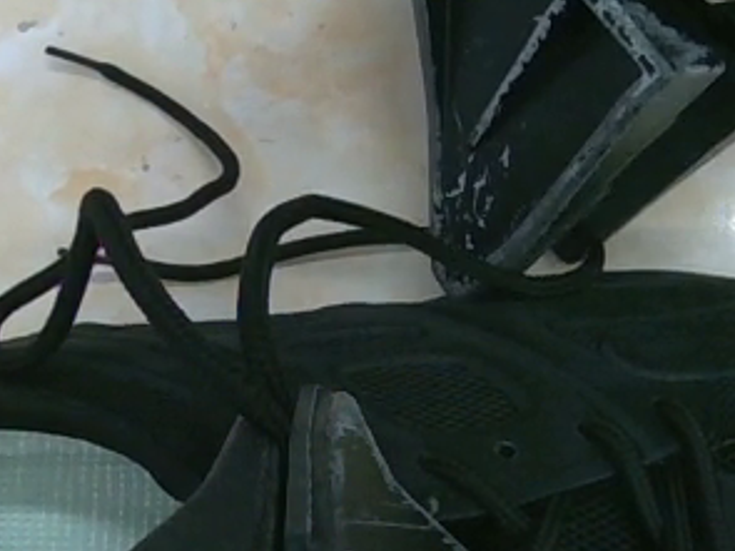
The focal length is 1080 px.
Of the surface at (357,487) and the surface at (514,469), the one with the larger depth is the surface at (514,469).
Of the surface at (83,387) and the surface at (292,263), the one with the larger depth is the surface at (292,263).
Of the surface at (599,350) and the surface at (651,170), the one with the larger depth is the surface at (651,170).
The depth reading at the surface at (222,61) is 11.8 inches.
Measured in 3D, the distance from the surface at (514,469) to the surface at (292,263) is 4.6 inches.
